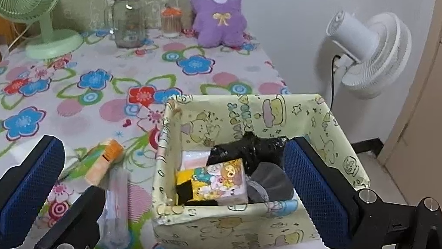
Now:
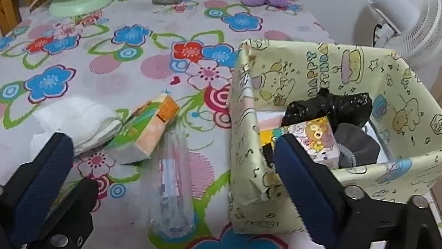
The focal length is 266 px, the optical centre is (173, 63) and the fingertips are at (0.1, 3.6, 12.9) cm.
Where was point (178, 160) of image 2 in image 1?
[118, 191]
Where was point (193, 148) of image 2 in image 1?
[135, 181]
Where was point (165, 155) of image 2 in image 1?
[109, 187]
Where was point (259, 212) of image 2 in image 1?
[168, 234]
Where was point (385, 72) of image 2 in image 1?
[311, 114]
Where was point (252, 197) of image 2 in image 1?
[155, 222]
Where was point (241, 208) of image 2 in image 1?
[155, 230]
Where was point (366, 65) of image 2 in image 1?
[288, 110]
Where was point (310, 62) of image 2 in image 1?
[232, 111]
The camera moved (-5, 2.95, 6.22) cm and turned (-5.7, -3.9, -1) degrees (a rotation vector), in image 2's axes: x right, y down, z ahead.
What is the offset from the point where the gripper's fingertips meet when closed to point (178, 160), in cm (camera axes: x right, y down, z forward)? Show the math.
Match in image 1: (118, 191)
Lens distortion: too large to triangulate
Depth by eye ≈ 23.0 cm
Right of the camera ≈ 0.5 cm
Down from the camera ≈ 8.9 cm
Offset = (right, down, depth) - fingertips = (0.5, 8.9, 23.0) - (0.1, 3.6, 12.9) = (0.4, 5.3, 10.1) cm
Would closing now pinch that exact spot? no
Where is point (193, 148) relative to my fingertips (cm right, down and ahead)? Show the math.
Match in image 1: (135, 181)
Lens distortion: too large to triangulate
Depth by eye ≈ 26.9 cm
Right of the camera ≈ 2.1 cm
Down from the camera ≈ 8.9 cm
Offset = (right, down, depth) - fingertips = (2.1, 8.9, 26.9) - (0.1, 3.6, 12.9) = (2.0, 5.3, 14.0) cm
Would closing now pinch that exact spot? no
